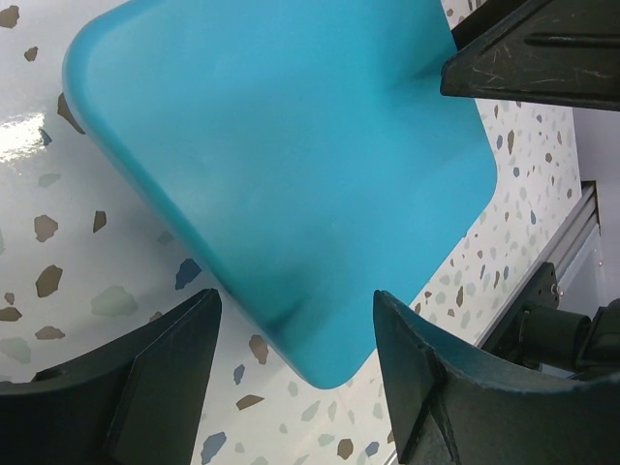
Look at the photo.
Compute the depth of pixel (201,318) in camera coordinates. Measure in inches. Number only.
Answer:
4.8
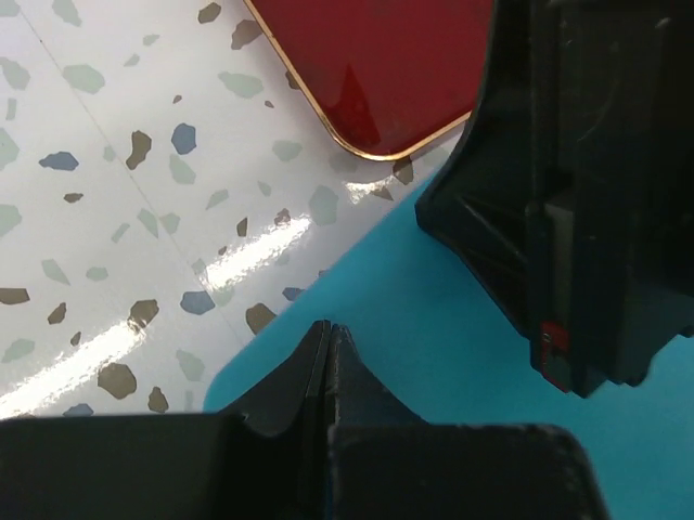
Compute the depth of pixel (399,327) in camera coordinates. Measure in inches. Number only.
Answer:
6.3
